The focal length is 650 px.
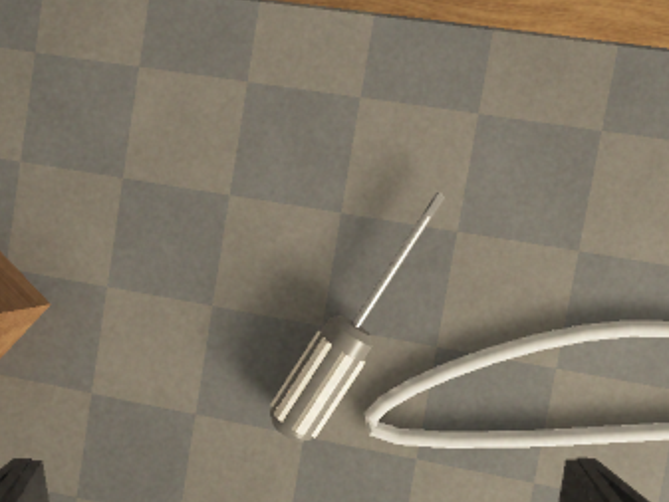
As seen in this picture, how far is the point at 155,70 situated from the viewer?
0.273 metres

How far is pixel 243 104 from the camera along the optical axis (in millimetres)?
270

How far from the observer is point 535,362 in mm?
262

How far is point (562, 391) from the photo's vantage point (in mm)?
261

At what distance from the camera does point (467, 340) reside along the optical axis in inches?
10.39

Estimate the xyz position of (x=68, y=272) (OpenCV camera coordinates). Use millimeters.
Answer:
(-116, 10, 277)

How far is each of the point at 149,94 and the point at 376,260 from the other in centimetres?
11.9

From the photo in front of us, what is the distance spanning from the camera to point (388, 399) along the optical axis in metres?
0.260

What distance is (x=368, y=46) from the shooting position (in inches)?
10.46

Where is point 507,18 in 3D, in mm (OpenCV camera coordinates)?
(265, -357, 1024)

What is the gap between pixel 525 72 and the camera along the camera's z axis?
261mm
